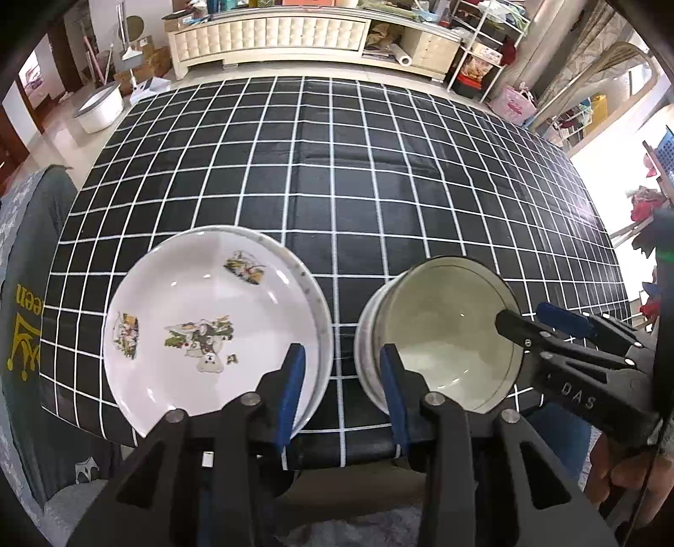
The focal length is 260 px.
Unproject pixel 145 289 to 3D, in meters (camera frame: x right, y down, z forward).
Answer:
(-0.160, 0.006, 0.167)

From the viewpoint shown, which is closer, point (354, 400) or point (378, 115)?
point (354, 400)

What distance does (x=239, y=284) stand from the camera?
7.74 inches

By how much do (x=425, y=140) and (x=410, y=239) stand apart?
191mm

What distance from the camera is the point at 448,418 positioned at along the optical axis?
0.066m

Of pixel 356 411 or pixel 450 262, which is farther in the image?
pixel 356 411

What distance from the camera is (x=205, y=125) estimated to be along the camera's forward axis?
286 mm

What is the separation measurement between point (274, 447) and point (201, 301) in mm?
159

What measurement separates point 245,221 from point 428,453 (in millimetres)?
246

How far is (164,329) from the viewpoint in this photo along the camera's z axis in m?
0.173

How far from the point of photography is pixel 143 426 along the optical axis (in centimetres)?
12.1

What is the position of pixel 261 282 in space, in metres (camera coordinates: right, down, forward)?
(-0.062, 0.000, 0.195)

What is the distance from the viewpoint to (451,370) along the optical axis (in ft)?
0.568

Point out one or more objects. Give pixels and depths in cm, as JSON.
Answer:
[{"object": "checked tablecloth", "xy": [337, 177], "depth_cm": 28.0}]

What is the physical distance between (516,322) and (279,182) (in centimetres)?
26.1

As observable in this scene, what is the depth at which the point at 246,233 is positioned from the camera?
0.625ft

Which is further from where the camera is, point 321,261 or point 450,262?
point 321,261

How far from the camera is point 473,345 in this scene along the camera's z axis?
0.171 meters
